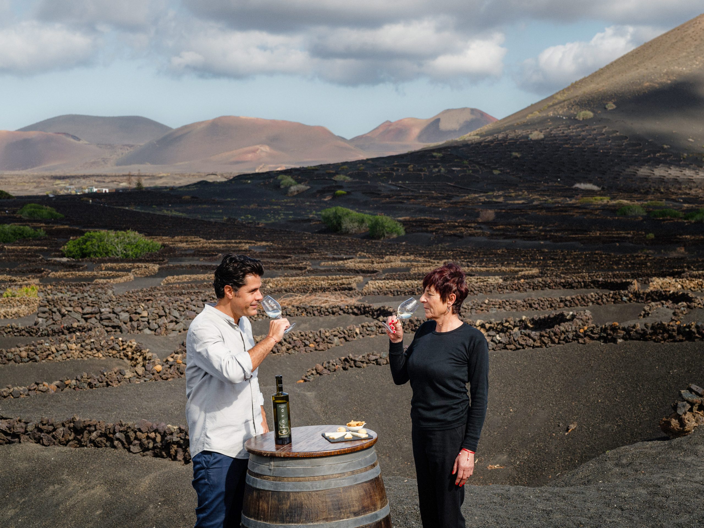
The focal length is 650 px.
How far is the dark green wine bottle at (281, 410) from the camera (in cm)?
342.2
